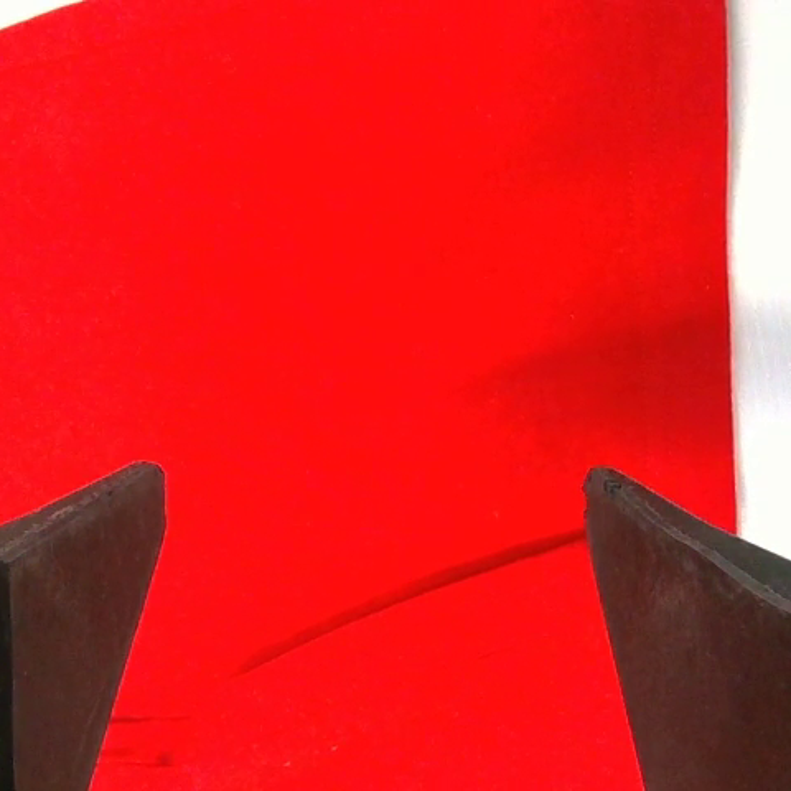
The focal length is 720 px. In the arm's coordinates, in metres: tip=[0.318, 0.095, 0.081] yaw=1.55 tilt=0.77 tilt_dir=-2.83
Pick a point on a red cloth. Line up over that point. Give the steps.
Red cloth: at (290, 246)
Going straight down, the gripper lands at: (451, 422)
Offset right in the image ≈ -0.050 m
Offset up in the image ≈ 0.052 m
Image right, in the arm's axes = (cos(yaw), sin(yaw)) = (cos(1.55), sin(1.55)) = (0.021, 1.000)
Image up, in the arm's axes = (-sin(yaw), cos(yaw)) = (-1.000, 0.021)
Move = offset right * image right + offset up * image up = -0.050 * (0.021, 1.000) + 0.052 * (-1.000, 0.021) = (-0.053, -0.049) m
Goal = tip + move = (0.318, 0.095) + (-0.053, -0.049) = (0.265, 0.046) m
Length of the move = sqrt((-0.053)^2 + (-0.049)^2) = 0.072 m
Lined up already (within 0.02 m)? 0.072 >= 0.02, so no
